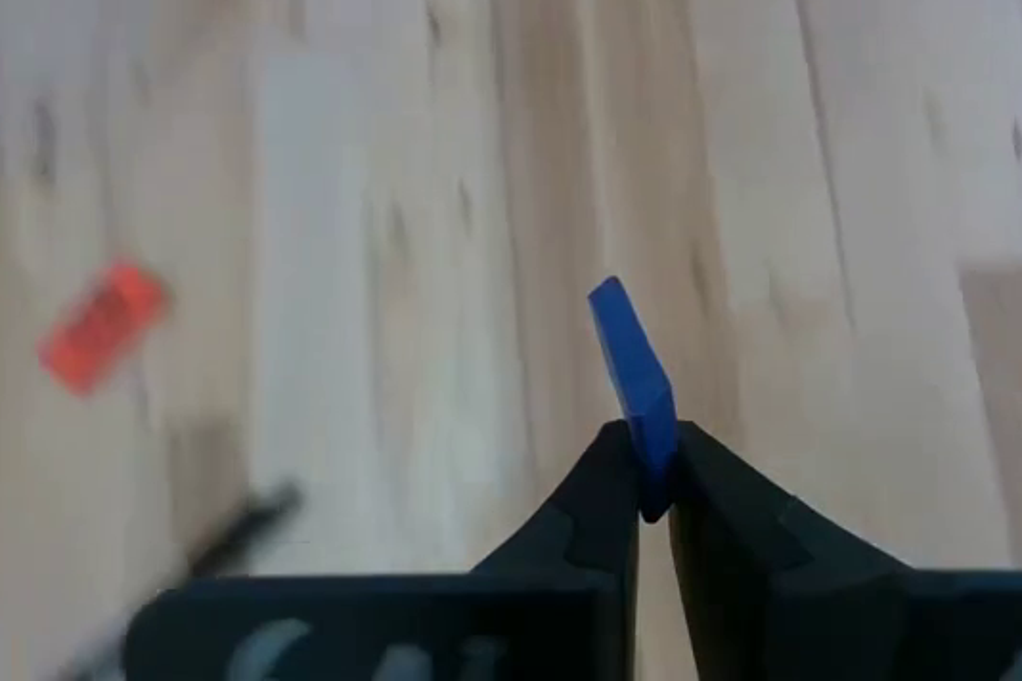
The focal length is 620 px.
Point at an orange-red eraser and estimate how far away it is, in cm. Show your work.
Location: (94, 337)
Edges: (56, 378), (151, 275)
Span in the image = sqrt((151 - 56)^2 + (378 - 275)^2) = 140 px
True span: about 4.9 cm
Distance = focal length * true span / span in the image = 620 * 4.9 / 140 = 21.7 cm
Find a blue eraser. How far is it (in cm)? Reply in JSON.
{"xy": [638, 375], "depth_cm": 10.4}
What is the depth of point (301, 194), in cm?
23.3
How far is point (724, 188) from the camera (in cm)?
23.1
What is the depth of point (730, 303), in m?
0.222
